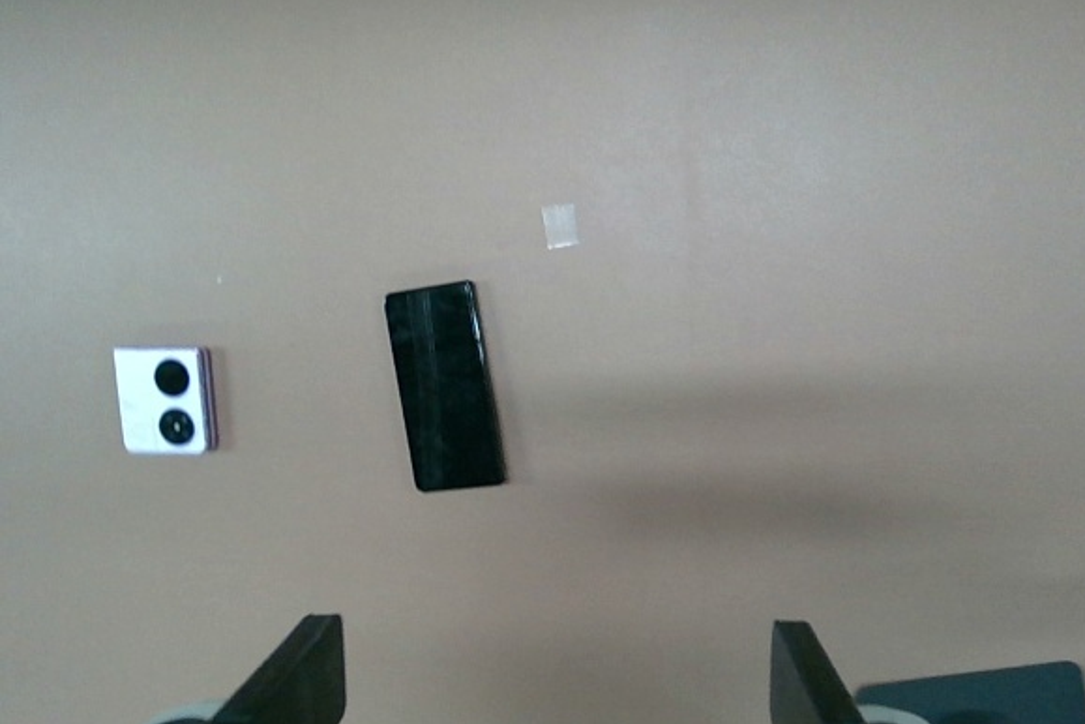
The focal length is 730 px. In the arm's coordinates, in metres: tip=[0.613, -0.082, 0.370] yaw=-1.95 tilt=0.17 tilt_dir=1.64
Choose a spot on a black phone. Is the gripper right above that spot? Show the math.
Black phone: at (435, 325)
Spot straight below the gripper: (668, 363)
Error right in the picture ≈ -0.173 m
Error up in the picture ≈ 0.030 m
Picture right, in the arm's axes = (cos(yaw), sin(yaw)) = (cos(-1.95), sin(-1.95)) = (-0.370, -0.929)
Picture up, in the arm's axes = (-sin(yaw), cos(yaw)) = (0.929, -0.370)
Move = error right · picture right + error up · picture up = -0.173 · (-0.370, -0.929) + 0.030 · (0.929, -0.370) = (0.092, 0.150) m
Goal = tip + move = (0.613, -0.082) + (0.092, 0.150) = (0.705, 0.068) m
Distance to move = √(0.092² + 0.150²) = 0.176 m
Lined up (within 0.02 m)? 0.176 ≥ 0.02, so no
